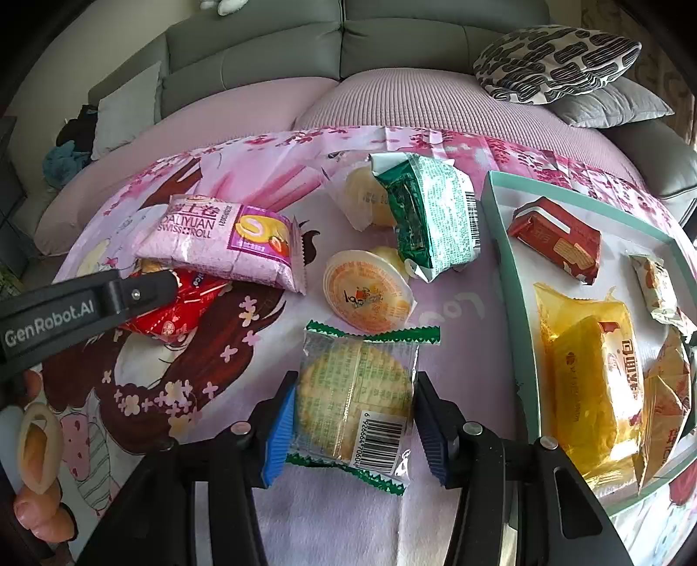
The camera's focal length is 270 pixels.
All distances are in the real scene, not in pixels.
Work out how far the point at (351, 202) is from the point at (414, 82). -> Straight line: 482 mm.
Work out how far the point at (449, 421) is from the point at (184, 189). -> Straight line: 314 mm.
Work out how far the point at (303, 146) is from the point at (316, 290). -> Straight line: 199 mm.
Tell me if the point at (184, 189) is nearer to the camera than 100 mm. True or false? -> false
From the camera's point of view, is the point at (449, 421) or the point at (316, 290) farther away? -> The point at (316, 290) lies farther out.
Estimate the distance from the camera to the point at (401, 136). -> The camera is 260 mm from the point at (401, 136).
